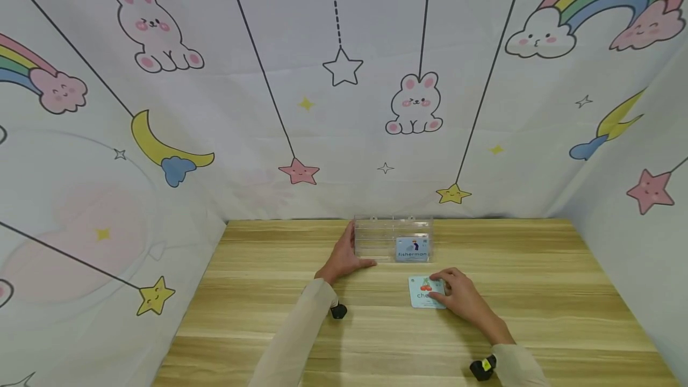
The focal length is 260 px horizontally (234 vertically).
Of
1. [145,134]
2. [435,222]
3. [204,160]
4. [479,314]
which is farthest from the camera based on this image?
[435,222]

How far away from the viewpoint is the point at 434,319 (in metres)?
0.585

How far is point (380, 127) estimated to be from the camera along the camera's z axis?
55.8cm

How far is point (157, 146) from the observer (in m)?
0.582

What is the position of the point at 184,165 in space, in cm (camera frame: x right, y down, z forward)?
(-40.4, -7.5, 64.7)

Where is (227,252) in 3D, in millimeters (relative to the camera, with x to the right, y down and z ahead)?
(-342, 185, 746)

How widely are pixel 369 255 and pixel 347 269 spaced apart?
9.8cm

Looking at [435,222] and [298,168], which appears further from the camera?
[435,222]

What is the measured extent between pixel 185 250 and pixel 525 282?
81.7cm

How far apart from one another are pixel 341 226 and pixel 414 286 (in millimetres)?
280

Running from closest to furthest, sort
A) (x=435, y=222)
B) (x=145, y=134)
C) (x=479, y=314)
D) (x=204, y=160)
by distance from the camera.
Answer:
(x=479, y=314) < (x=145, y=134) < (x=204, y=160) < (x=435, y=222)

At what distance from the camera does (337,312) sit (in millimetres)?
553

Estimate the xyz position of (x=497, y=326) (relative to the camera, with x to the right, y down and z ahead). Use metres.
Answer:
(0.272, 0.270, 0.480)

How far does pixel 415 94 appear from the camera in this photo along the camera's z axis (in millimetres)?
499

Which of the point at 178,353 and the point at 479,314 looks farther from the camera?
the point at 178,353

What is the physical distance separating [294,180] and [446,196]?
413 millimetres

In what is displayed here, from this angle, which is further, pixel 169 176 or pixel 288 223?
pixel 288 223

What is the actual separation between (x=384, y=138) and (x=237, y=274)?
21.07 inches

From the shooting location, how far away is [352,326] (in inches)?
23.04

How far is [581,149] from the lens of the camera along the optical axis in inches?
22.06

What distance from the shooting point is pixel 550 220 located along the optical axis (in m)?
0.750

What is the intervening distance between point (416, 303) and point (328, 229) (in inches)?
12.84

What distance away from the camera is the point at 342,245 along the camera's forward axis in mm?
660
